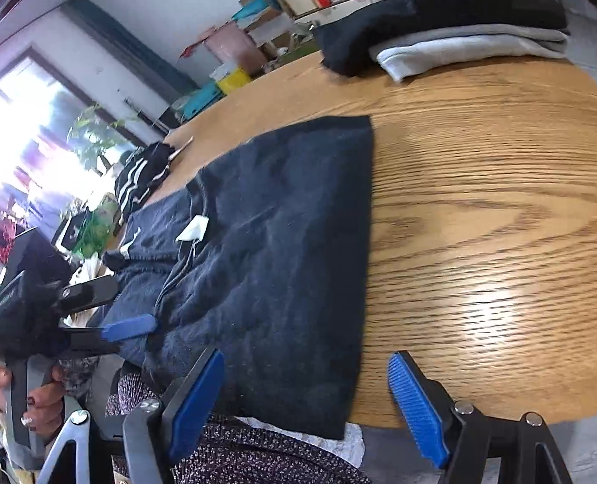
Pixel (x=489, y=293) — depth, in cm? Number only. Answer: 11.7
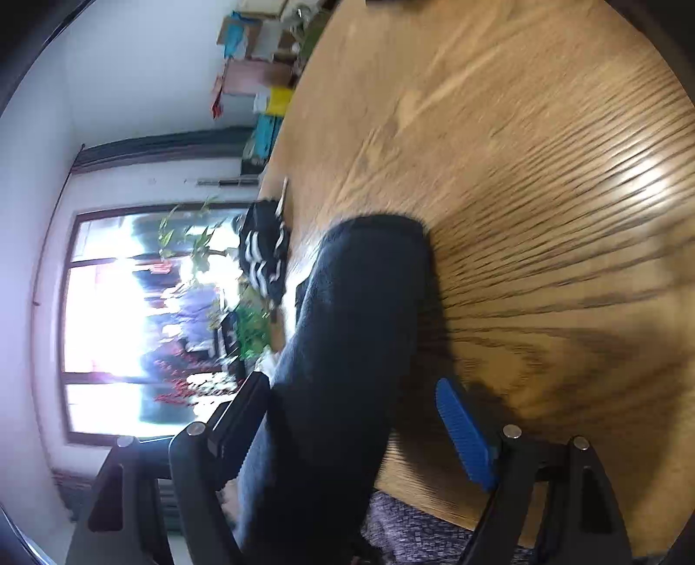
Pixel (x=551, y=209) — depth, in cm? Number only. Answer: 8.7
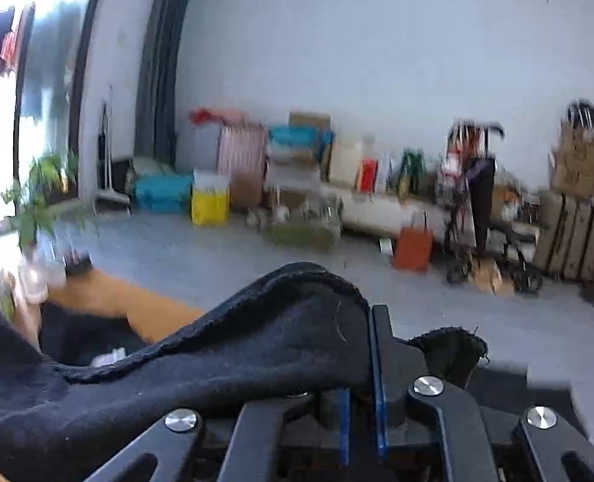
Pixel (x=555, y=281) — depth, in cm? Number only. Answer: 224.4
